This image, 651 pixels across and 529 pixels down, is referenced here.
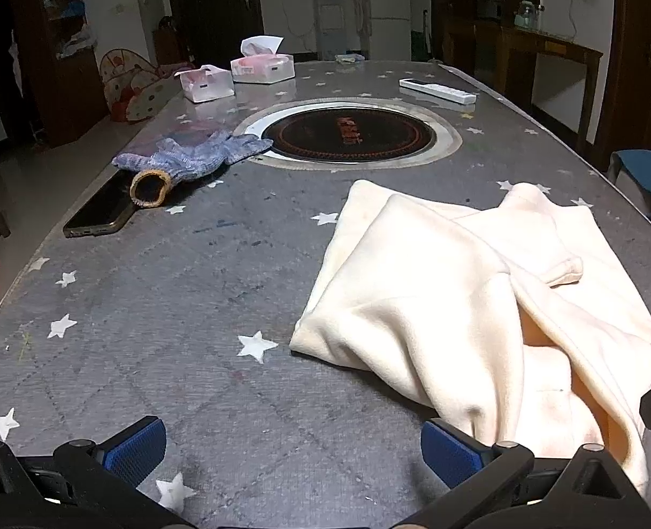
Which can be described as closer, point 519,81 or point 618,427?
point 618,427

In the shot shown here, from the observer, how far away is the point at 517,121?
591 millimetres

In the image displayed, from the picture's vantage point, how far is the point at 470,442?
107 millimetres

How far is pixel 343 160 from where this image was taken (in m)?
0.453

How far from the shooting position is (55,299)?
0.280 metres

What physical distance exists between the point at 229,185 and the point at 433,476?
0.340 m

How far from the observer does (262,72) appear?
2.548ft

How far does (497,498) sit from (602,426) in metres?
0.147

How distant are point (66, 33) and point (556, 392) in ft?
13.930

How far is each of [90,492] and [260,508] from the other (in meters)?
0.117

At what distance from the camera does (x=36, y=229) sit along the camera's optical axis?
1770mm

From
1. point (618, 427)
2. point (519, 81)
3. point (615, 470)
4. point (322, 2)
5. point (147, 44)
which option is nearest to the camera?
point (615, 470)

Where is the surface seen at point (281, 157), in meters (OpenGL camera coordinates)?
(-0.051, 0.131, -0.472)

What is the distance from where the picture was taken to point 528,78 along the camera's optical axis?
2.621 metres

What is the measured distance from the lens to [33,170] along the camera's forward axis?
8.467 feet

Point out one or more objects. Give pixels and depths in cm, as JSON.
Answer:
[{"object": "cream sweatshirt", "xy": [468, 296], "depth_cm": 18.9}, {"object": "grey star-patterned table", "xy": [184, 296], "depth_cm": 27.3}, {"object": "phone", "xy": [101, 210], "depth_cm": 37.6}, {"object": "round hotplate", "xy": [347, 135], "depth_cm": 52.5}, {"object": "blue knit glove", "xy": [190, 153], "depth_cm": 44.6}, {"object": "remote", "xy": [436, 91], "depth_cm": 67.6}]

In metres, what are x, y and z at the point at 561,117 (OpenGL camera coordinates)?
(1.695, 1.114, -2.370)

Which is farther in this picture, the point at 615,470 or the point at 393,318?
the point at 393,318
